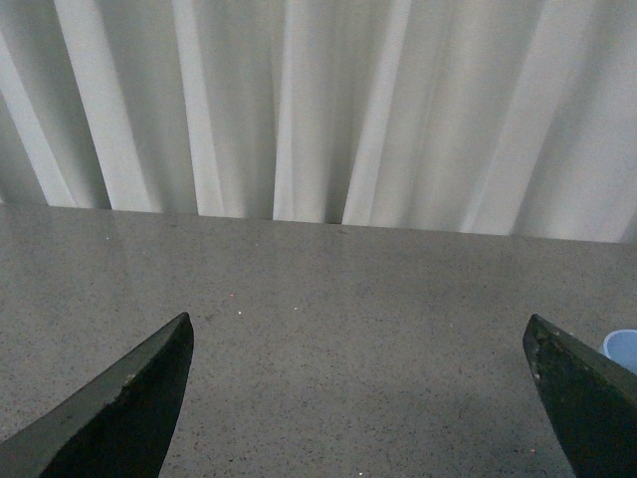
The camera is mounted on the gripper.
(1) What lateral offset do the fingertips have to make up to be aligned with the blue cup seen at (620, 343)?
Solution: right: 24.9 cm
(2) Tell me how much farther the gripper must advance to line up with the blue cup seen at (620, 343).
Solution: approx. 17.1 cm
